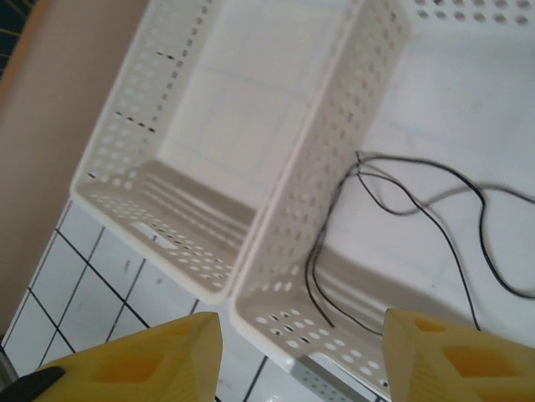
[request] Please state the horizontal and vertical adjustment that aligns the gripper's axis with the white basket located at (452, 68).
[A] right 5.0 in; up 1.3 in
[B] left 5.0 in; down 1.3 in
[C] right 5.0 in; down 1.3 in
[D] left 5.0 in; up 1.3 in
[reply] [A] right 5.0 in; up 1.3 in
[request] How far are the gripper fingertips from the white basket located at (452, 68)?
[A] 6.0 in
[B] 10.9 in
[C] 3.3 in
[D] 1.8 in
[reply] [B] 10.9 in
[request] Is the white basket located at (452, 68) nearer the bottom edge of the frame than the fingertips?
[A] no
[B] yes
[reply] [A] no
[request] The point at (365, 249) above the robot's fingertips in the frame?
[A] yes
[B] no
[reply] [A] yes
